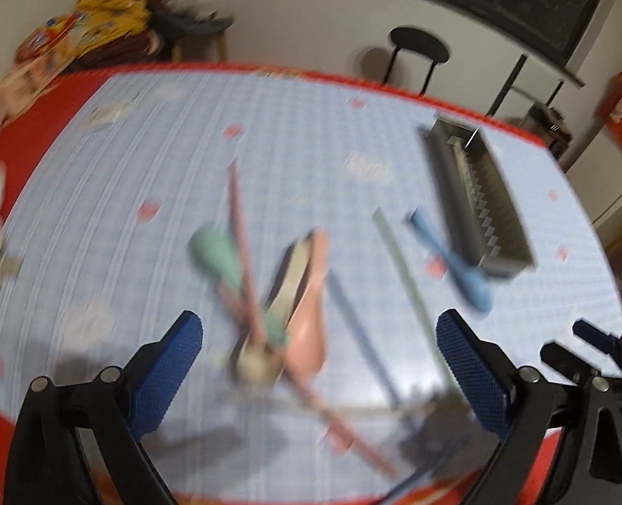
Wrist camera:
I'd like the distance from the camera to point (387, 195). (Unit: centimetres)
35.2 centimeters

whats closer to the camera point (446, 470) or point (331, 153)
point (446, 470)

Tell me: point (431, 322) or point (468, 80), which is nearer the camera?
point (431, 322)

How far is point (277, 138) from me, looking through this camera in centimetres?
37.4 centimeters

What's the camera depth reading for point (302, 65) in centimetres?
110.5 centimeters

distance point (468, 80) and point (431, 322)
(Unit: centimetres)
141.1 centimeters

